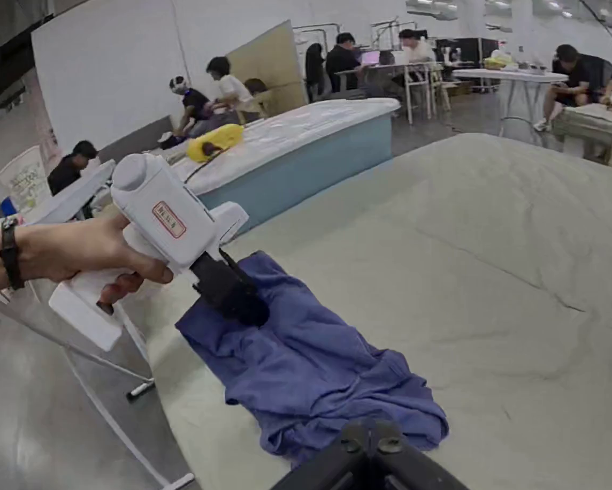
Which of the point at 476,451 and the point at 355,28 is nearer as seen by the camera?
the point at 476,451

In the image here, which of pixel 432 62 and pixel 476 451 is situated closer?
pixel 476 451

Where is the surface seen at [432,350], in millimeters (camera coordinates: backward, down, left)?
(-301, 117, -139)

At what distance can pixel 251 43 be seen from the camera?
3197mm

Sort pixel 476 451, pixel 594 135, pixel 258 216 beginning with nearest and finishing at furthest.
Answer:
pixel 476 451, pixel 258 216, pixel 594 135

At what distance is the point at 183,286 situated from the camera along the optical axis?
564 millimetres

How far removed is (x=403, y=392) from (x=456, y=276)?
0.213 metres

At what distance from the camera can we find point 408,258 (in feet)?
1.467

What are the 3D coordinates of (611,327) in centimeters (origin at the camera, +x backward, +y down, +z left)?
(-22.6, 8.7, -36.7)

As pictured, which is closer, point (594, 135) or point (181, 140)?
point (594, 135)

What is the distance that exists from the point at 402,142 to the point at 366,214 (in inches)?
97.52

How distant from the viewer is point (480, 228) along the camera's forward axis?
0.463 meters

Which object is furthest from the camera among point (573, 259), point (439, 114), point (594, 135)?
point (439, 114)

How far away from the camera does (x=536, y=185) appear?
0.543m

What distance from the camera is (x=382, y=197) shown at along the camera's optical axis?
2.095 ft

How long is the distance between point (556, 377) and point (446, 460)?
5.90 inches

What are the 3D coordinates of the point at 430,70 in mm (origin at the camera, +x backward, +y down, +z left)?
(-3351, -2343, -1457)

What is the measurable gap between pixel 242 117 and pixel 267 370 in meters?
2.943

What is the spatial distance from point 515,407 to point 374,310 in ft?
0.693

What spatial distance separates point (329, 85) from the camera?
323.6 cm

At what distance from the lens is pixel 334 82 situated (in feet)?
10.634

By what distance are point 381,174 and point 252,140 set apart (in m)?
0.333

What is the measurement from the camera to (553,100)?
7.241 ft
